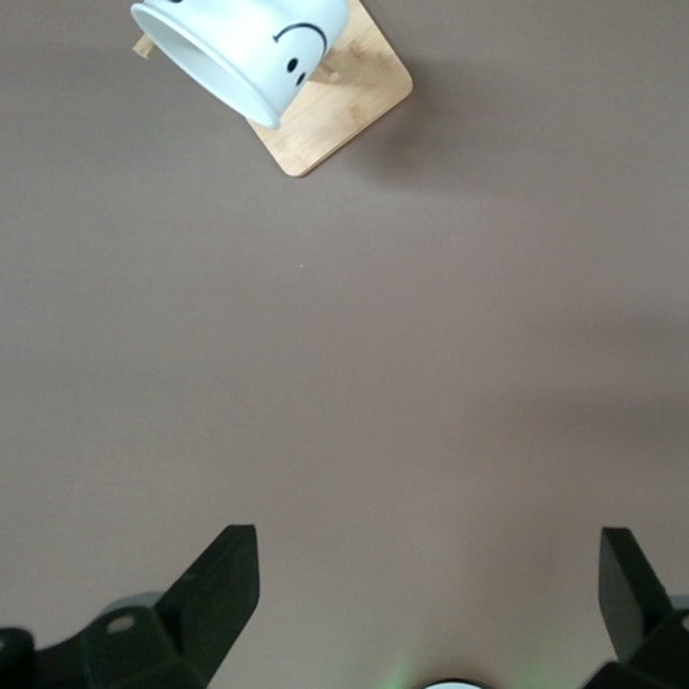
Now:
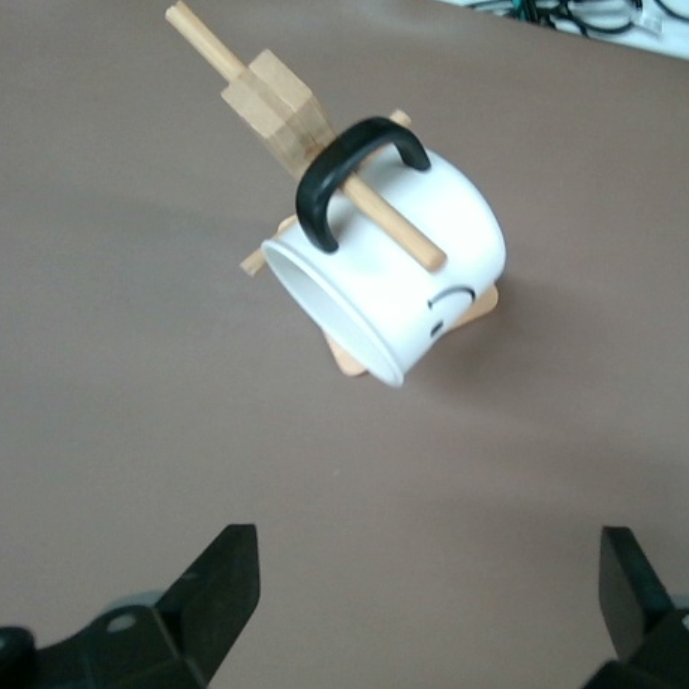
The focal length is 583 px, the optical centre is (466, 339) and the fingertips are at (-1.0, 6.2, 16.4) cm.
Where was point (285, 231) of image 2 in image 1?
out of view
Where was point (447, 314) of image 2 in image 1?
[302, 52]
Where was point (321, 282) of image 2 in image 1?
[190, 37]
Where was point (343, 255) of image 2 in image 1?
[191, 1]
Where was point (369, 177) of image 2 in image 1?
out of view
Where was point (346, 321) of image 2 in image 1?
[224, 76]
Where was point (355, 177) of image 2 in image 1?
out of view
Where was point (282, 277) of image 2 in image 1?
[164, 48]
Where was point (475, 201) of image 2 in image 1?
out of view
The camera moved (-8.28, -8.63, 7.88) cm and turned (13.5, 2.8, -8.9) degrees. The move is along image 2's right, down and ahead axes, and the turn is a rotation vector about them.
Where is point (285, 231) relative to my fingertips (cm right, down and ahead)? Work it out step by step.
Match in image 1: out of view, so can't triangulate
Estimated depth ~ 26.5 cm
Right of the camera = (x - centre x) * depth / focal length = (285 - 466) * 26.5 / 583 = -8.2 cm
Down from the camera = (y - centre y) * depth / focal length = (231 - 339) * 26.5 / 583 = -4.9 cm
From the fingertips = (right, down, depth) - fingertips = (-8.2, -4.9, 26.5) - (-1.0, 6.2, 16.4) = (-7.2, -11.1, 10.1) cm
Would the fingertips close on that exact spot? no
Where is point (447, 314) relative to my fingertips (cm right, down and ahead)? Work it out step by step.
Match in image 1: (302, 52)
Lens distortion: small
With the camera's turn undone = (302, 52) rotated by (-13.5, -2.8, 8.9) degrees = (319, 183)
Shift in y = 183 - 314 = -131 px
Pixels from centre = 183 - 339 = -156 px
Depth = (focal length * move down - pixels from centre * move ahead) / shift = (583 * (-8.63) - (-156) * 7.88) / (-131) = (-5031.29 - (-1229.28)) / (-131) = -3802.01 / (-131) = 29.0 cm
Right of the camera = (x - centre x) * depth / focal length = (447 - 466) * 29.0 / 583 = -0.9 cm
Down from the camera = (y - centre y) * depth / focal length = (314 - 339) * 29.0 / 583 = -1.2 cm
From the fingertips = (right, down, depth) - fingertips = (-0.9, -1.2, 29.0) - (-1.0, 6.2, 16.4) = (0.1, -7.4, 12.6) cm
Would the fingertips close on that exact spot? no
